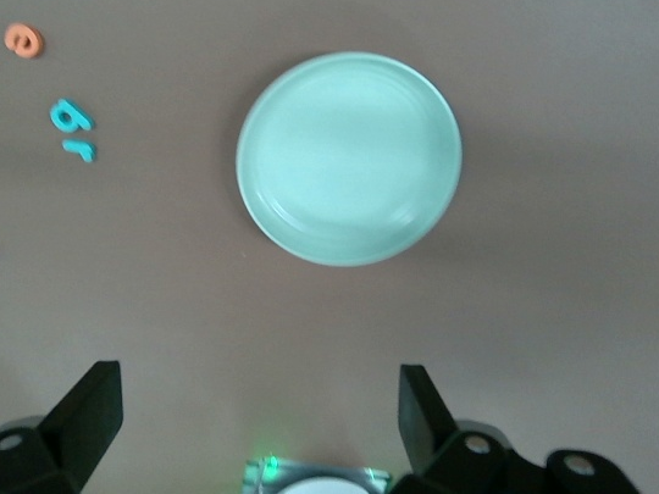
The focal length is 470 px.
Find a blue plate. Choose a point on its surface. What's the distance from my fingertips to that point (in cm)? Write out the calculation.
Where the fingertips would meet: pixel (264, 375), depth ≈ 16.4 cm
Blue plate: pixel (348, 155), depth ≈ 43.7 cm
Ahead = object depth - fingertip depth = 43.7 - 16.4 = 27.3 cm
Right of the fingertips ≈ 5.9 cm
Down from the fingertips ≈ -10.4 cm
Distance = sqrt(ahead^2 + right^2 + down^2) = sqrt(27.3^2 + 5.9^2 + (-10.4)^2) = 29.8 cm
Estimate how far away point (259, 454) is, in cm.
60.5
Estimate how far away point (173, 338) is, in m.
0.526
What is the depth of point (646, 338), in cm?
53.7
